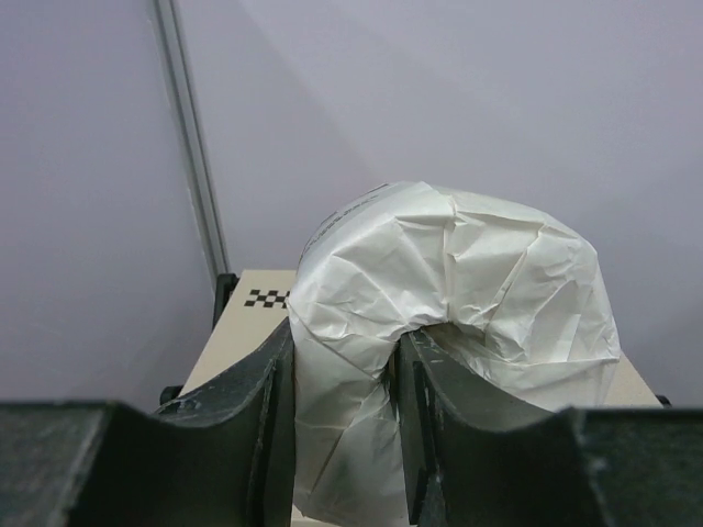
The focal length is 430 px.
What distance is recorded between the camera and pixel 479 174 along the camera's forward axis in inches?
25.26

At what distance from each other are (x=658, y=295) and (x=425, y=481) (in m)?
0.75

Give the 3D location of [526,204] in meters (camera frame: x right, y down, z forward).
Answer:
(0.256, -0.092, 0.650)

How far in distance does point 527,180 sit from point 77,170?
59.0cm

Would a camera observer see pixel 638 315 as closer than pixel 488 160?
No

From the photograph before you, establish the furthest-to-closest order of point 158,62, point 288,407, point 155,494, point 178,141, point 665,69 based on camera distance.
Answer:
point 178,141
point 158,62
point 665,69
point 288,407
point 155,494

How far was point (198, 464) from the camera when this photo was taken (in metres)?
0.05

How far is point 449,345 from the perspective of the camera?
0.433 ft

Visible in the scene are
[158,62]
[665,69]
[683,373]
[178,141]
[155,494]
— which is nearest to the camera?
[155,494]

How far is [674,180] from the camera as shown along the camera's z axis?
1.940 feet

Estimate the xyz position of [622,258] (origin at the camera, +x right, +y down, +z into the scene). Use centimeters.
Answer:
(41.0, -1.0, 66.2)

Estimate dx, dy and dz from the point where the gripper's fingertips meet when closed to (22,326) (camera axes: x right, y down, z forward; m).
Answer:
(-0.342, 0.044, 0.286)

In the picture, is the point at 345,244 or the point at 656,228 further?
the point at 656,228

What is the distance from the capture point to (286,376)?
0.10m

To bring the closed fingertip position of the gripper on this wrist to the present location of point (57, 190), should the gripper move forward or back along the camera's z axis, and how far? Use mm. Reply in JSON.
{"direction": "forward", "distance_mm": 314}

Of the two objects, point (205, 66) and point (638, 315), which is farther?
point (638, 315)

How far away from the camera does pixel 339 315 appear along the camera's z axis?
0.12m

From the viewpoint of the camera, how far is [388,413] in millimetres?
126

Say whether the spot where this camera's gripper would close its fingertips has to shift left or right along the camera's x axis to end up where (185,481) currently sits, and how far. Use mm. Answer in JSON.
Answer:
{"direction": "left", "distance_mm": 19}

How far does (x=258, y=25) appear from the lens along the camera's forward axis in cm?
59.9

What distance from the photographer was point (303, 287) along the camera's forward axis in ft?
0.38

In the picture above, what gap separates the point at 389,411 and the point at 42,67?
1.676ft

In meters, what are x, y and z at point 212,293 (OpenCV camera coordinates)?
(-0.280, 0.055, 0.828)

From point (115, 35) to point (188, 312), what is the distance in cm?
43.0

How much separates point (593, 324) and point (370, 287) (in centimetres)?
6.7

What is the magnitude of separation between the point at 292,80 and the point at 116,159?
0.27m

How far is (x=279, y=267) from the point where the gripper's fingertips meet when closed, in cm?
66.3
